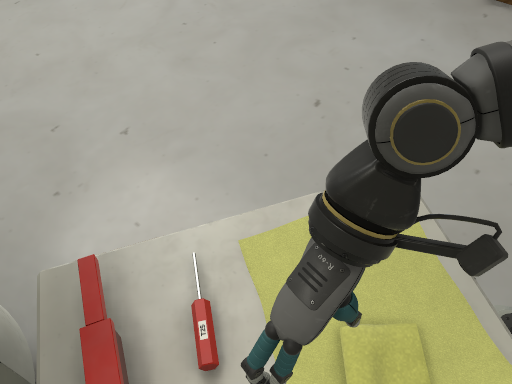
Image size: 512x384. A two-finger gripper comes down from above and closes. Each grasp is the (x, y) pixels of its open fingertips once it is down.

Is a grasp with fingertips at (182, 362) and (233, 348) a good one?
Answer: Yes

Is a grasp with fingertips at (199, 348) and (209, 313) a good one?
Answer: No

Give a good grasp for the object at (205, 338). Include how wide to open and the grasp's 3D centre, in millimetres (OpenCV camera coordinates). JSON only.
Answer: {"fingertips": [[187, 339], [223, 331]], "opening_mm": 48, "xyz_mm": [-66, 188, 639]}

